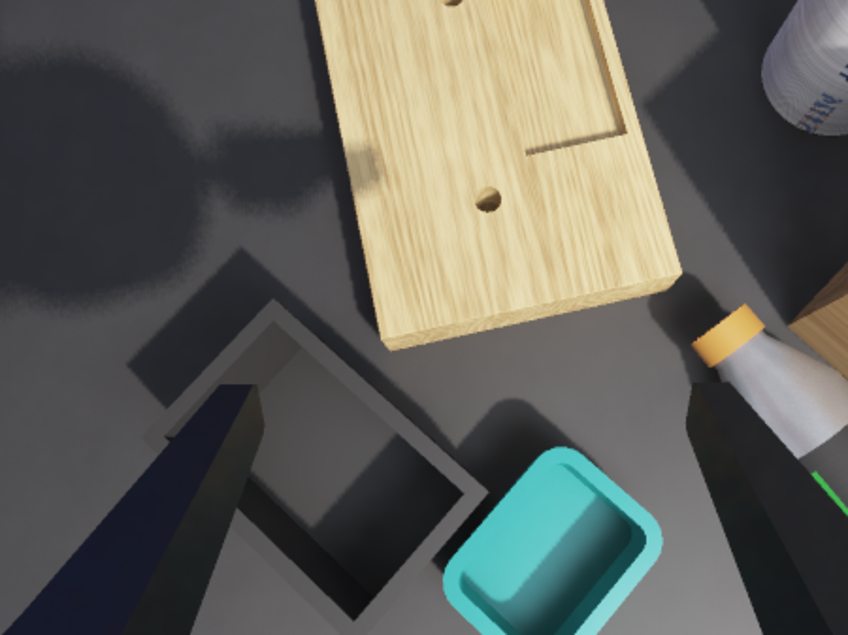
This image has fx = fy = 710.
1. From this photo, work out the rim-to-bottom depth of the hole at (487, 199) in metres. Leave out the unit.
0.021
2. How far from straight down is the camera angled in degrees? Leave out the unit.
14
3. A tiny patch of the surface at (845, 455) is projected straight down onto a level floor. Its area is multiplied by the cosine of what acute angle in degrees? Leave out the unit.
10
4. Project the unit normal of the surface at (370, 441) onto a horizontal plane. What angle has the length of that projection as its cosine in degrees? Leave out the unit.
90
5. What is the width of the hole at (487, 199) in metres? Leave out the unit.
0.013
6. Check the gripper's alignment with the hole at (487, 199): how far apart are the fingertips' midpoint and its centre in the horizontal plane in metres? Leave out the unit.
0.113
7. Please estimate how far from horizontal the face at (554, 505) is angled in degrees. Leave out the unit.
0
